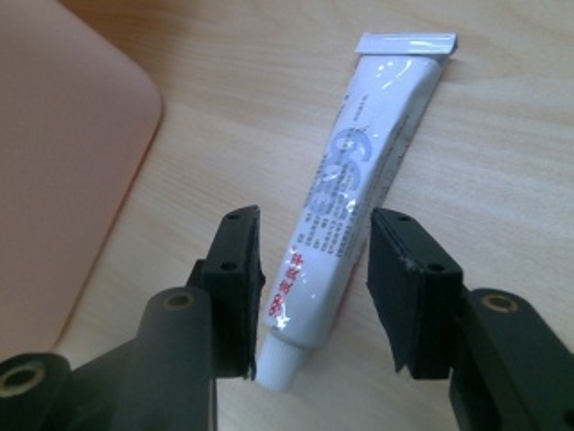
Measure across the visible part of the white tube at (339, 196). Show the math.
Real size ≈ 13.2 cm
Edge pixels: (258, 382), (412, 32)
Size in pixels = √((412 − 258)² + (382 − 32)²) = 382 px
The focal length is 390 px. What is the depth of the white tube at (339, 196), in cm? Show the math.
Distance = focal length × real size ÷ size in pixels = 390 × 13.2 ÷ 382 = 13.5 cm
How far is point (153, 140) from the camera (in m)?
0.182
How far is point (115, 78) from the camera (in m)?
0.152
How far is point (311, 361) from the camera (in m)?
0.138
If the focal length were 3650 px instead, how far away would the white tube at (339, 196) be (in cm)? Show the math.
Distance = focal length × real size ÷ size in pixels = 3650 × 13.2 ÷ 382 = 126.1 cm
